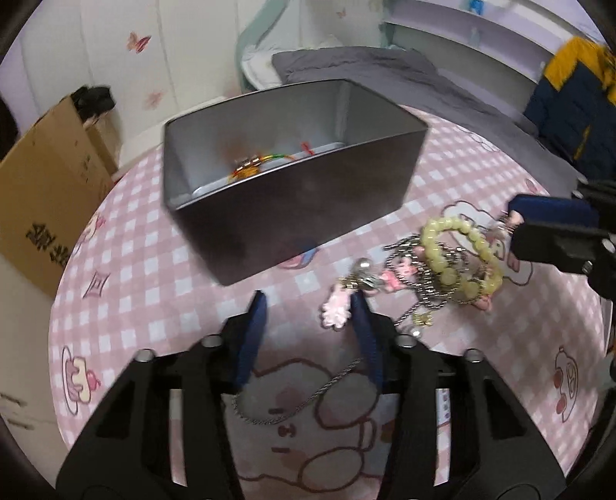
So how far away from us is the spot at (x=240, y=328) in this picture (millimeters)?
About 86 mm from the camera.
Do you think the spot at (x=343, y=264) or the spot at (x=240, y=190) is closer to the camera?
The spot at (x=240, y=190) is closer to the camera.
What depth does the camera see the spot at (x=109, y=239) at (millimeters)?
Depth: 149 mm.
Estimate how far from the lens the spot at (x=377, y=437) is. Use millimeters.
Its depth is about 81 mm.
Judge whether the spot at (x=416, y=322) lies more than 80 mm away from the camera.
Yes
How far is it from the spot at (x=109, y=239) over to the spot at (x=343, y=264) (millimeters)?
Approximately 191 mm.
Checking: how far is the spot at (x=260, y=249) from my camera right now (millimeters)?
That's 120 mm.
